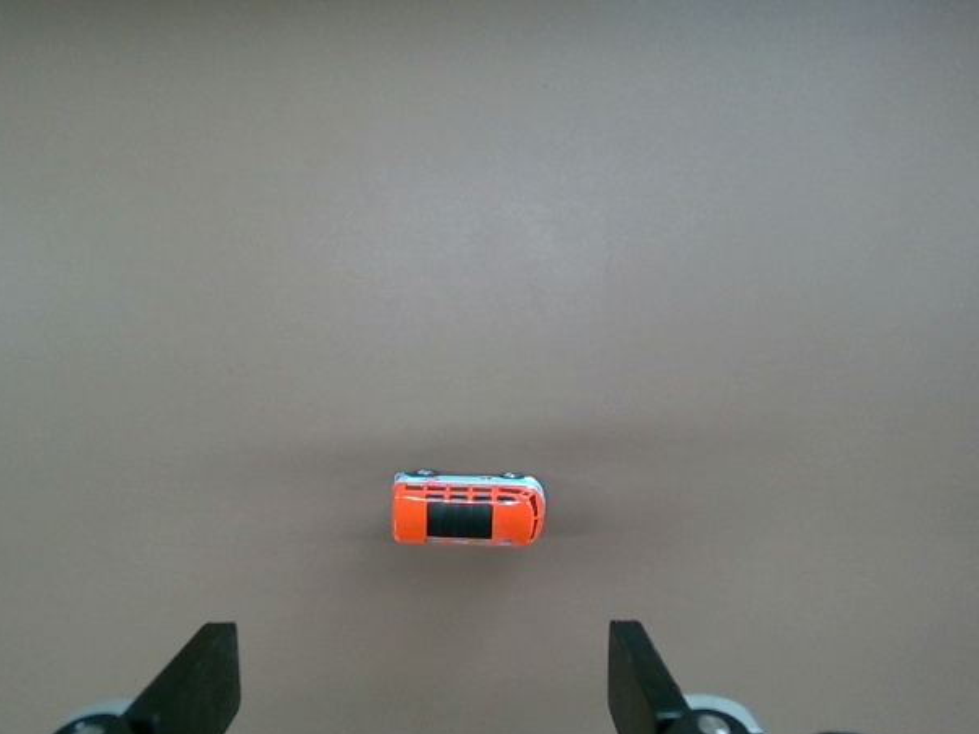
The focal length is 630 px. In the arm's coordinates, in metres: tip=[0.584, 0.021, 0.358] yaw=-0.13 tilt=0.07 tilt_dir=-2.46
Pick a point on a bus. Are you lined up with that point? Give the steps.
Bus: pixel (466, 512)
Spot straight below the gripper: (474, 408)
Gap right in the image ≈ -0.005 m
Gap up in the image ≈ -0.070 m
Image right, in the arm's axes = (cos(yaw), sin(yaw)) = (cos(-0.13), sin(-0.13)) = (0.992, -0.130)
Image up, in the arm's axes = (-sin(yaw), cos(yaw)) = (0.130, 0.992)
Move = gap right · image right + gap up · image up = -0.005 · (0.992, -0.130) + (-0.070) · (0.130, 0.992) = (-0.014, -0.069) m
Goal = tip + move = (0.584, 0.021) + (-0.014, -0.069) = (0.570, -0.048) m
Length of the move = √((-0.014)² + (-0.069)²) = 0.070 m
Lined up (within 0.02 m)? 0.070 ≥ 0.02, so no
